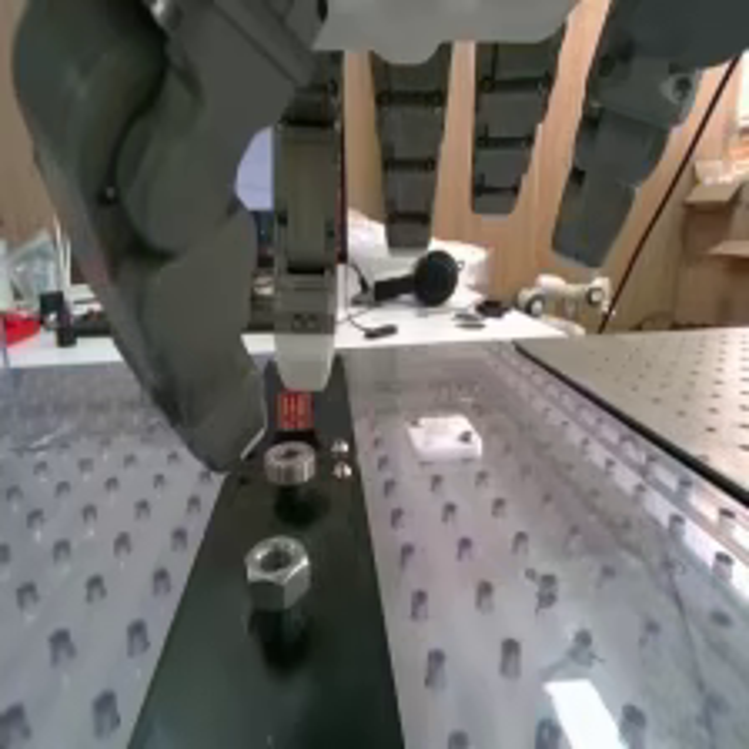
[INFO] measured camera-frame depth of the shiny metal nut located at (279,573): 13.5 centimetres
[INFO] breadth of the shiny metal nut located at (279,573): 1.8 centimetres
